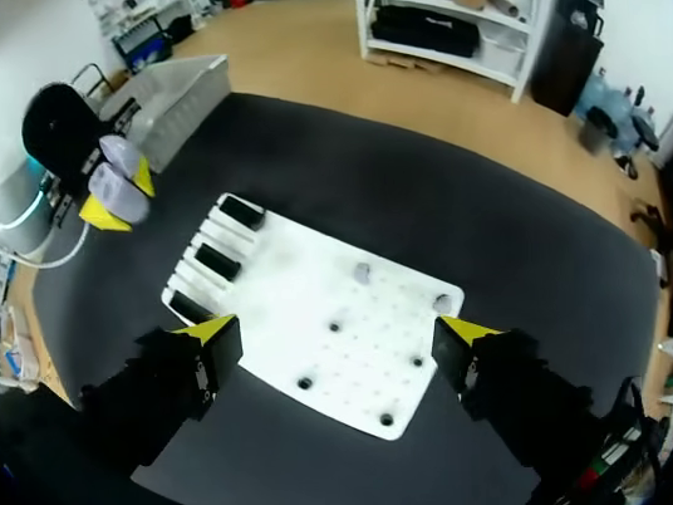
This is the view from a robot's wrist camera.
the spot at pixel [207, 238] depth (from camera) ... 0.291 m
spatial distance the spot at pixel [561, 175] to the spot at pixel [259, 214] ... 1.597 m
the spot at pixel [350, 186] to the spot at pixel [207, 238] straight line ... 0.180 m
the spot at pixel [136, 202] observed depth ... 0.126 m
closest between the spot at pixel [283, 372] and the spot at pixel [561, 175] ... The spot at pixel [283, 372]
